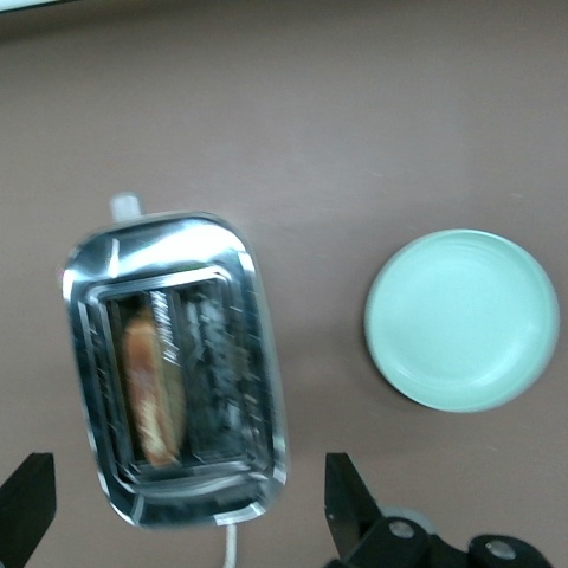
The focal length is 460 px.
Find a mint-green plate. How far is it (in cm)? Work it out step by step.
Location: (462, 320)
Edges: (461, 230), (461, 411)
Span in pixels = 411 - 230 = 181 px
Actual span ~ 20.0 cm
Distance from the camera = focal length * actual span / span in pixels = 460 * 20.0 / 181 = 50.8 cm
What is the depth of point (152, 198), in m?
0.53
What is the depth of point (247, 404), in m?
0.35
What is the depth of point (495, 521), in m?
0.53
